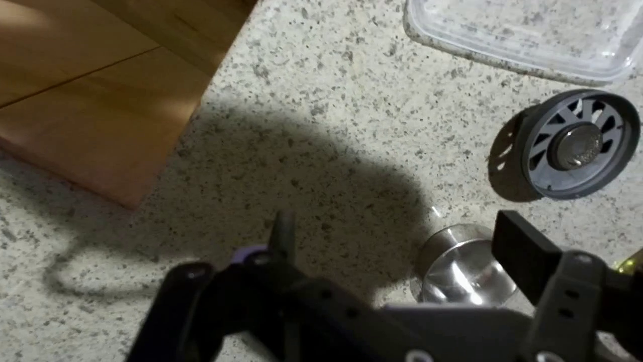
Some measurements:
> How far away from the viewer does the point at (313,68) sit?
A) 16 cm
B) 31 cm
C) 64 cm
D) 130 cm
B
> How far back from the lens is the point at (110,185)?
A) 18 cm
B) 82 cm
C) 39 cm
C
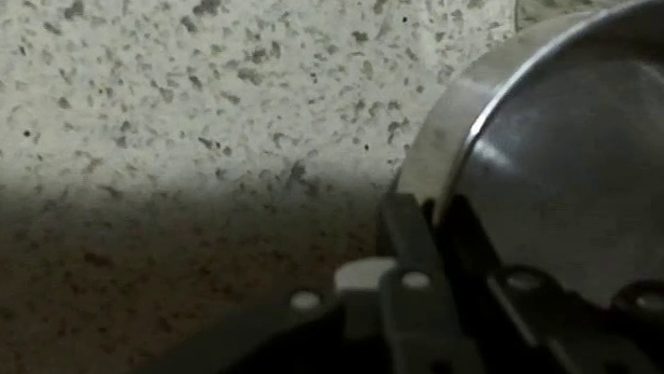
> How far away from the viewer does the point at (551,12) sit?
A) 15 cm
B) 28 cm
B
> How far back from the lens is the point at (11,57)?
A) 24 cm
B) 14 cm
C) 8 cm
A
